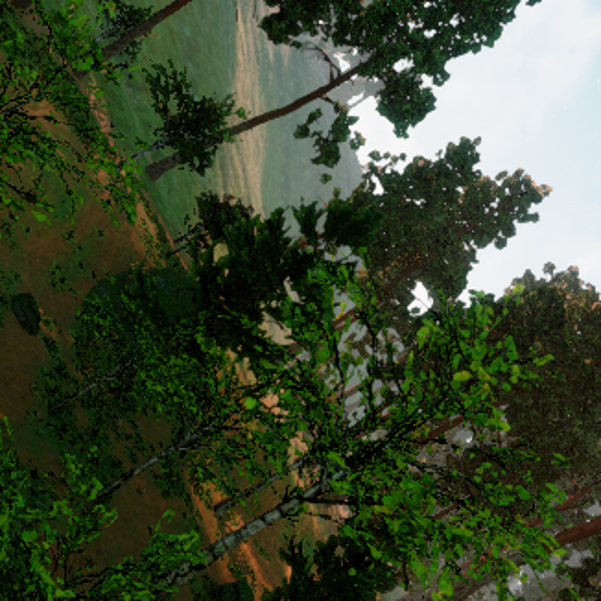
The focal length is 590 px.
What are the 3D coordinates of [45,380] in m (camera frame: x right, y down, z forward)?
(-8.79, 2.91, 20.50)

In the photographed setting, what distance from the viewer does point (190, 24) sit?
65.7 metres

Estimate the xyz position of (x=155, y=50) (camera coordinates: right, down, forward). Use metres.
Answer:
(-12.16, -20.58, 54.52)

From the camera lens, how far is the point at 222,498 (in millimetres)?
31879

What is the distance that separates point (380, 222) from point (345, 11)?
703 inches

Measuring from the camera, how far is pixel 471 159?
5005cm

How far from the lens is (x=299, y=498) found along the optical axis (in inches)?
653

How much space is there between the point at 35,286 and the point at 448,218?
37487mm

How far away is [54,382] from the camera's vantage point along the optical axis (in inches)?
820

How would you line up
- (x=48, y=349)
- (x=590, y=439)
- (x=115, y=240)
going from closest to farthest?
(x=48, y=349) < (x=115, y=240) < (x=590, y=439)

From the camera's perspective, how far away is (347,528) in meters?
17.3

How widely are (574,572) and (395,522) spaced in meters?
39.5

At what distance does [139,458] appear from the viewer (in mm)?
24451

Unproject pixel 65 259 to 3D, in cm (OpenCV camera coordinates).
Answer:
(-1062, -163, 2777)

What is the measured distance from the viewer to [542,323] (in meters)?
45.4

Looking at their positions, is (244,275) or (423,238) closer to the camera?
(244,275)

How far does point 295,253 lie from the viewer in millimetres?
23786

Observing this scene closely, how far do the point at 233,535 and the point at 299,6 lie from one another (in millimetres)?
30496

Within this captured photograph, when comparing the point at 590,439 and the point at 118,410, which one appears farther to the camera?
the point at 590,439

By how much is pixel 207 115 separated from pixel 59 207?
10.4 metres

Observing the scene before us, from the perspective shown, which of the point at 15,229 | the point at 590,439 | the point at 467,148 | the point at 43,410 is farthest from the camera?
the point at 590,439

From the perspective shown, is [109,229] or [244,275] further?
[109,229]

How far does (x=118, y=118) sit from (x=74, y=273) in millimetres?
17055
